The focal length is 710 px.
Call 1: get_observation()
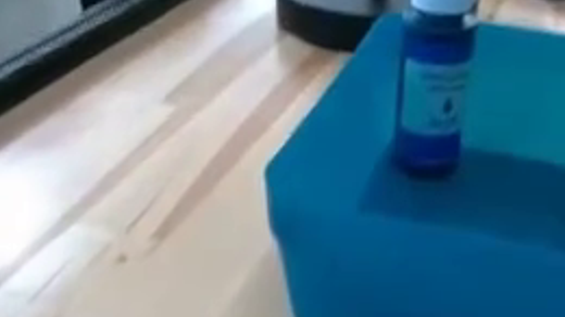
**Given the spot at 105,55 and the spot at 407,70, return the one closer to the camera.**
The spot at 407,70

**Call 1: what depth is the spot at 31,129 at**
40.0 cm

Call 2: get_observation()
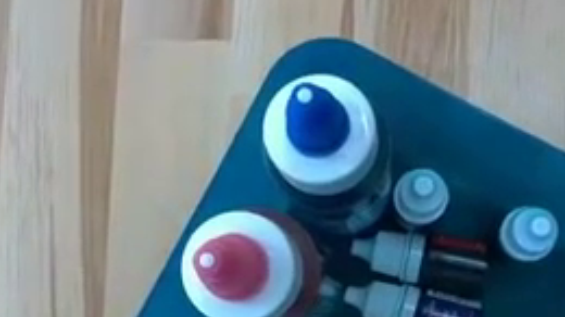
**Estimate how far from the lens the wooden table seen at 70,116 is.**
28.7 cm

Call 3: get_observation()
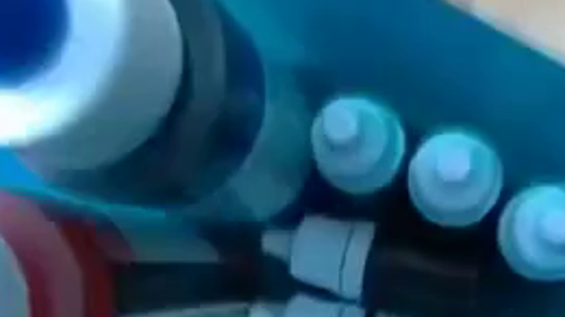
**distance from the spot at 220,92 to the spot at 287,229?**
6.1 cm

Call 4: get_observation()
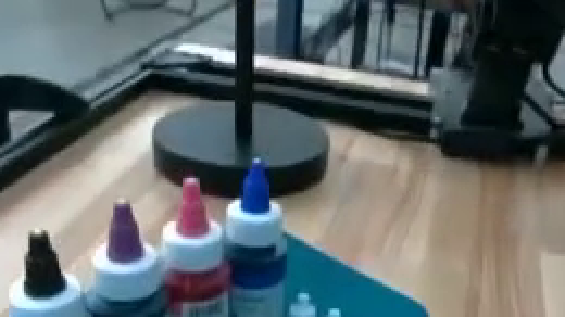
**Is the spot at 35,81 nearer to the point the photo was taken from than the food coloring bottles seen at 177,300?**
No

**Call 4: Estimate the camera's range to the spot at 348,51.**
282.2 cm

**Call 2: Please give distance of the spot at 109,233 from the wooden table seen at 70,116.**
4.8 cm

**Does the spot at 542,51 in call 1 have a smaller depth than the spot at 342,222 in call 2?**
No

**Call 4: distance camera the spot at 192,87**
78.7 cm

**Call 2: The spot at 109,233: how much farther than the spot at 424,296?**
4.1 cm

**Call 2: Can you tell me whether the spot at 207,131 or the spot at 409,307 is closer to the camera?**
The spot at 409,307

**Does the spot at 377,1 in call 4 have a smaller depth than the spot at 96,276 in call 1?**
No

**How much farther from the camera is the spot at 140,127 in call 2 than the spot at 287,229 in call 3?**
12.9 cm

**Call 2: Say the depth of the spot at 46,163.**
28.4 cm

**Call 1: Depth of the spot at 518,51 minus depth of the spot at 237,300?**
5.4 cm

